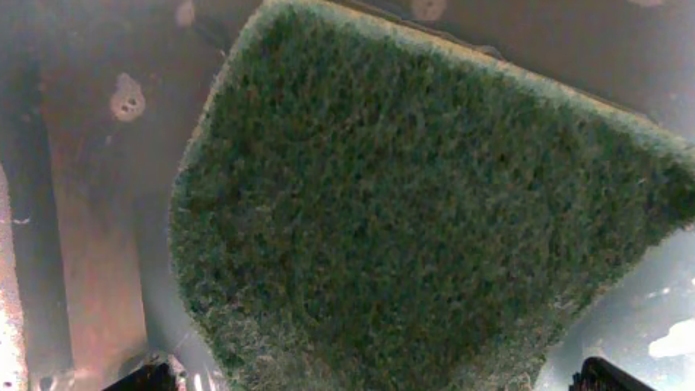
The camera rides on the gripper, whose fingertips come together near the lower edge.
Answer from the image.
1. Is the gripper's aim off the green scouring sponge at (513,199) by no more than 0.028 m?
no
